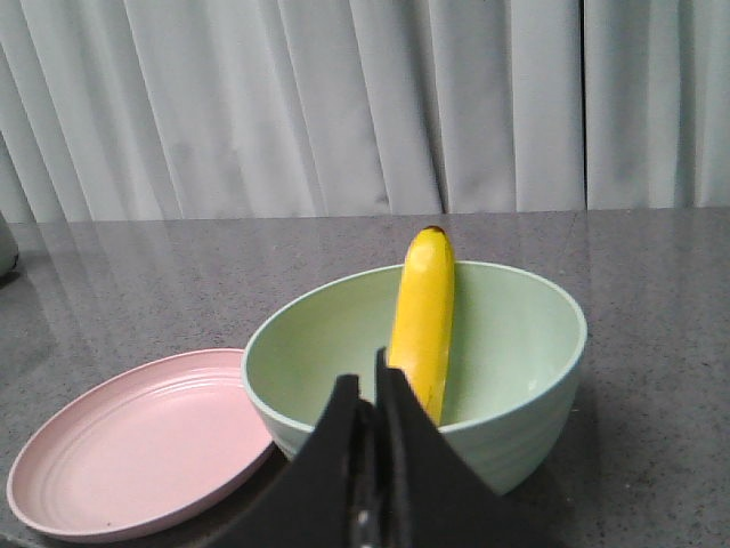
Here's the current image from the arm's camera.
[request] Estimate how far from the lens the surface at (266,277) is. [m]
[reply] 0.724
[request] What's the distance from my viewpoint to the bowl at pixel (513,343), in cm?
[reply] 39.2
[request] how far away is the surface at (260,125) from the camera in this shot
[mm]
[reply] 922
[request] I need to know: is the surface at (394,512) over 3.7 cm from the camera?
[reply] Yes.
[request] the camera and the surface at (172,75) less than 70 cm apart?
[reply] No.
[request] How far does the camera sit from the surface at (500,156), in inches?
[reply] 30.9
